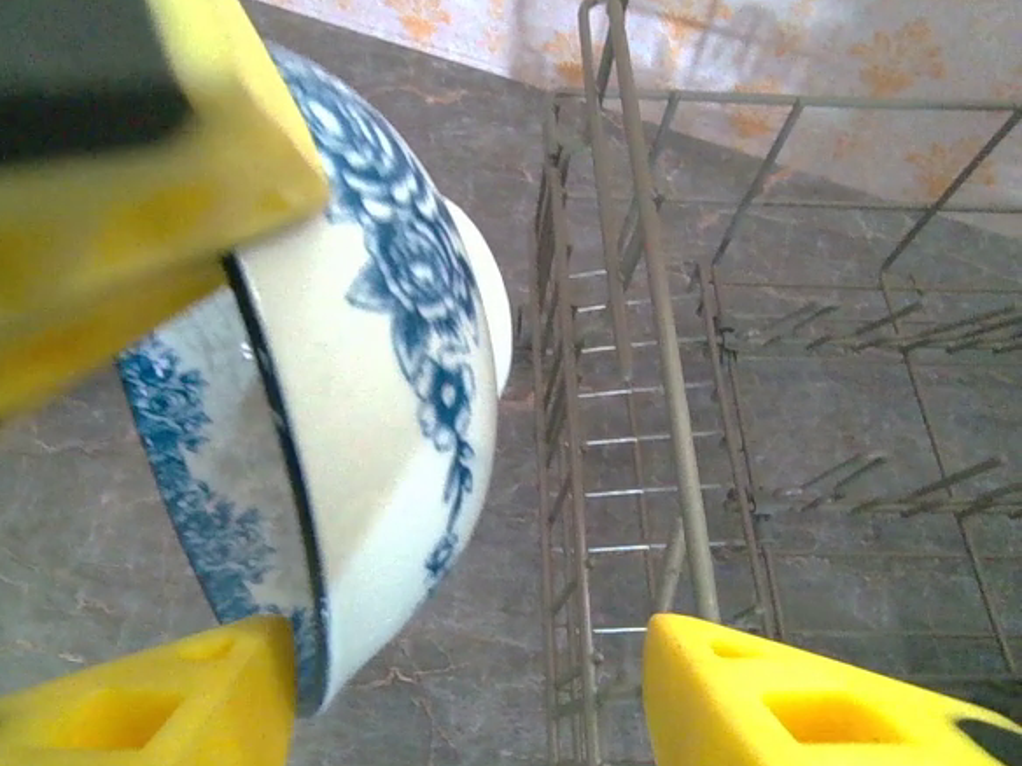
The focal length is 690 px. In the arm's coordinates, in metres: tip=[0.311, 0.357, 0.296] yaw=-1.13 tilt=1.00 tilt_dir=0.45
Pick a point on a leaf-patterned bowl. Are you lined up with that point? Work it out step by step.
Leaf-patterned bowl: at (315, 406)
Spot straight below the gripper: (473, 757)
Offset right in the picture ≈ -0.017 m
Offset up in the picture ≈ 0.020 m
Picture right, in the arm's axes = (cos(yaw), sin(yaw)) = (cos(-1.13), sin(-1.13)) = (0.427, -0.904)
Picture up, in the arm's axes = (-sin(yaw), cos(yaw)) = (0.904, 0.427)
Move = offset right · picture right + offset up · picture up = -0.017 · (0.427, -0.904) + 0.020 · (0.904, 0.427) = (0.011, 0.024) m
Target = tip + move = (0.311, 0.357) + (0.011, 0.024) = (0.322, 0.381) m
Distance to move = √(0.011² + 0.024²) = 0.026 m
Lined up (within 0.02 m)? 0.026 ≥ 0.02, so no
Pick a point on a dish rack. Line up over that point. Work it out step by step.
Dish rack: at (779, 371)
Spot straight below the gripper: (473, 757)
Offset right in the picture ≈ 0.199 m
Offset up in the picture ≈ 0.221 m
Picture right, in the arm's axes = (cos(yaw), sin(yaw)) = (cos(-1.13), sin(-1.13)) = (0.427, -0.904)
Picture up, in the arm's axes = (-sin(yaw), cos(yaw)) = (0.904, 0.427)
Move = offset right · picture right + offset up · picture up = 0.199 · (0.427, -0.904) + 0.221 · (0.904, 0.427) = (0.285, -0.086) m
Target = tip + move = (0.311, 0.357) + (0.285, -0.086) = (0.596, 0.271) m
Distance to move = √(0.285² + (-0.086)²) = 0.298 m
Lined up before moving (within 0.02 m)? 0.298 ≥ 0.02, so no
